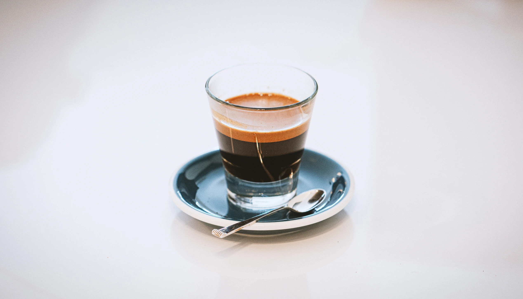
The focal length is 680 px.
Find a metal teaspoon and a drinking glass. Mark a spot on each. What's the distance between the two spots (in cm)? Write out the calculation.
Metal teaspoon: pixel (292, 204), depth ≈ 44.9 cm
Drinking glass: pixel (261, 131), depth ≈ 43.5 cm
Offset across the image ≈ 5.2 cm
Depth offset = 44.9 - 43.5 = 1.4 cm
Total distance = √(offset across the image² + depth offset²) = √(5.2² + 1.4²) = 5.4 cm
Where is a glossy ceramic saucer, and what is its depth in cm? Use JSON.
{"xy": [219, 211], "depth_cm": 45.1}
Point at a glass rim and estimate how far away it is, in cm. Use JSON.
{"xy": [254, 108], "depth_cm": 42.2}
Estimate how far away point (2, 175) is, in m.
0.506
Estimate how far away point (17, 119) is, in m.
0.598
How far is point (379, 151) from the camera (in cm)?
56.7
